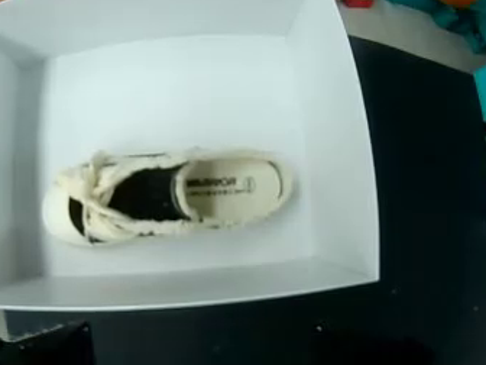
the shoe at <110, 199> measured width	0.069 m
depth reading for the shoe at <110, 199>	0.279 m
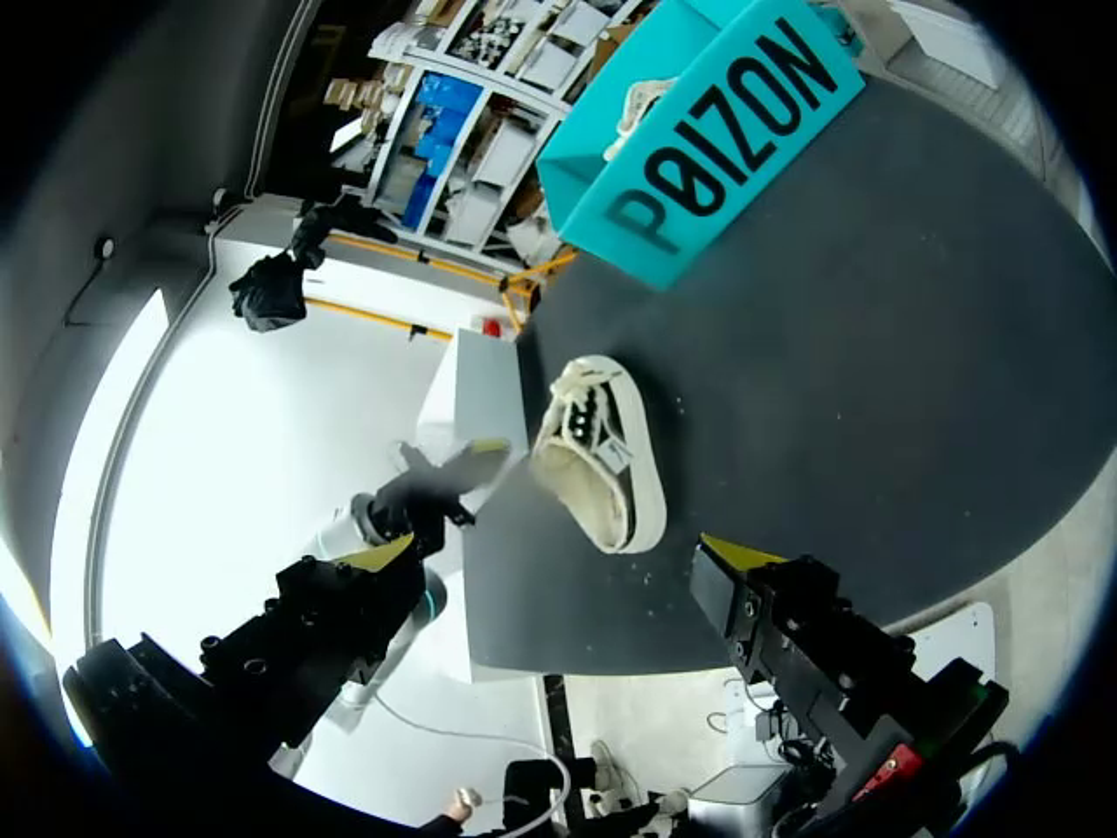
depth reading for the shoebox at <634, 217>	0.336 m
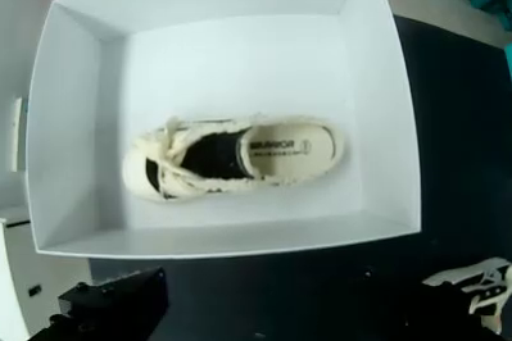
depth reading for the white box at <234, 33>	0.339 m
